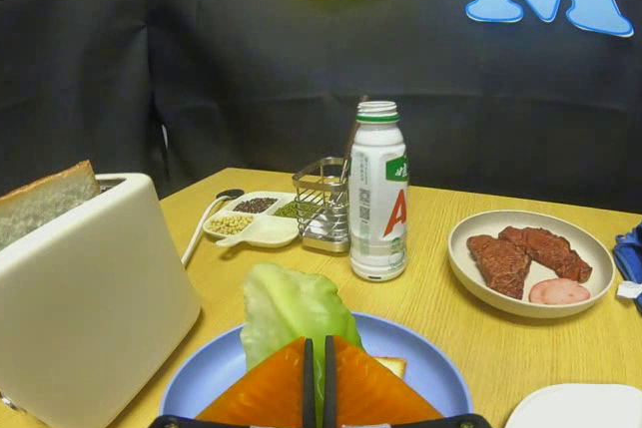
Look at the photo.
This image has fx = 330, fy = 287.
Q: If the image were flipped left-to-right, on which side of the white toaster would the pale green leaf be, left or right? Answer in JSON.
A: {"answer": "left"}
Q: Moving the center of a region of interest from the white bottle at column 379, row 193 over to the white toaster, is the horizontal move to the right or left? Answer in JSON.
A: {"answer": "left"}
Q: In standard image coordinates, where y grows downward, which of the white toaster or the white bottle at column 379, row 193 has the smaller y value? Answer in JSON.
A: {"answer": "the white bottle"}
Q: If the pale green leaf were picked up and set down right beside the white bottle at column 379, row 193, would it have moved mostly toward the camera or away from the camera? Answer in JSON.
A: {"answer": "away from the camera"}
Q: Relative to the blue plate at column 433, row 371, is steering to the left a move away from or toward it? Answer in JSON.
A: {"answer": "away from"}
